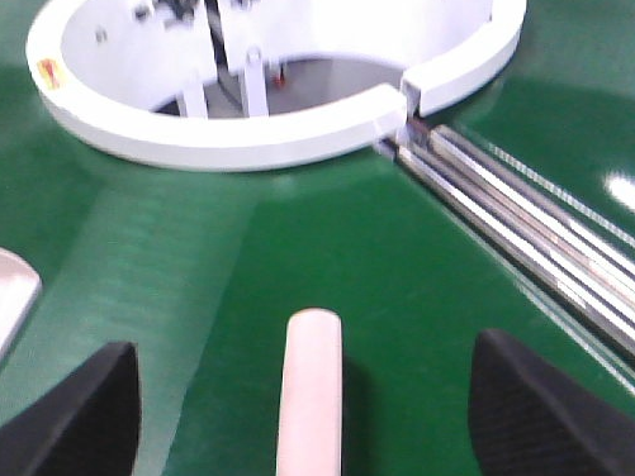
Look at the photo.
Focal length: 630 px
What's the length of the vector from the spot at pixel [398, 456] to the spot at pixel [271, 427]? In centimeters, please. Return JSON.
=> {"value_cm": 8.9}
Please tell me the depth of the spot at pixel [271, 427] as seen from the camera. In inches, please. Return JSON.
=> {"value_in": 17.4}
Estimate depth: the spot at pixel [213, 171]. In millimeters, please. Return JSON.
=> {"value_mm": 638}
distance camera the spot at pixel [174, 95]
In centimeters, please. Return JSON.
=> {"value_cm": 104.8}
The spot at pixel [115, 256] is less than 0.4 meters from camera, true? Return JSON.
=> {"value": false}
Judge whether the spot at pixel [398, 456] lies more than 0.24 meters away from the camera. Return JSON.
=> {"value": true}
